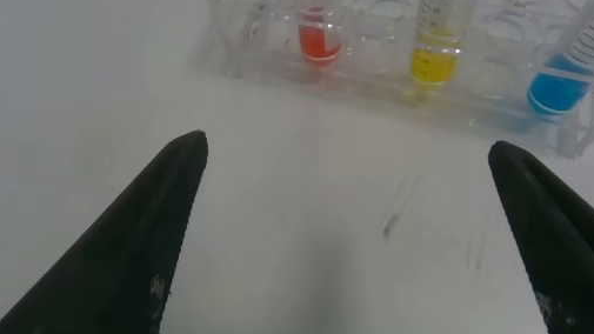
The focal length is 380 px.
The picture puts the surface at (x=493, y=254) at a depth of 0.212 m.
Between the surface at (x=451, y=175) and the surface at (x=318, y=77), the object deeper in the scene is the surface at (x=318, y=77).
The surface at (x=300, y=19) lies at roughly 0.242 m from the camera.
